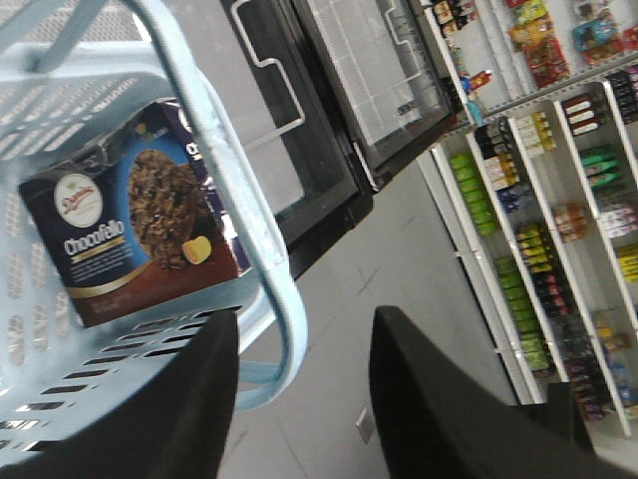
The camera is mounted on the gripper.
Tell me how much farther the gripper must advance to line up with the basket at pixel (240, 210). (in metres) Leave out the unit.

0.064

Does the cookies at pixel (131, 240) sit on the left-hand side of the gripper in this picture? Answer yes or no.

yes

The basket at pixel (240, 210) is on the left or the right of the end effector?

left

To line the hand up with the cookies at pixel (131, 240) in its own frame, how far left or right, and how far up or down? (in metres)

left: 0.118 / down: 0.068

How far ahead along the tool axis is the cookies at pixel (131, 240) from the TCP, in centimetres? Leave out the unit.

21.0

